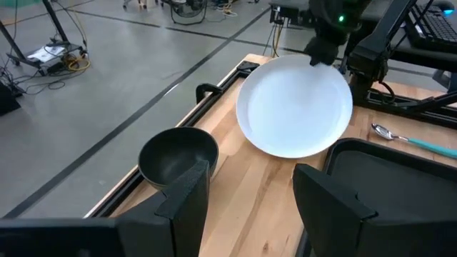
Project the fingertip-to-dark round bowl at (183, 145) vector onto the approach axis: how long is it?
35.7 cm

how far sideways is the dark round bowl from the tool tip
11.3 cm left

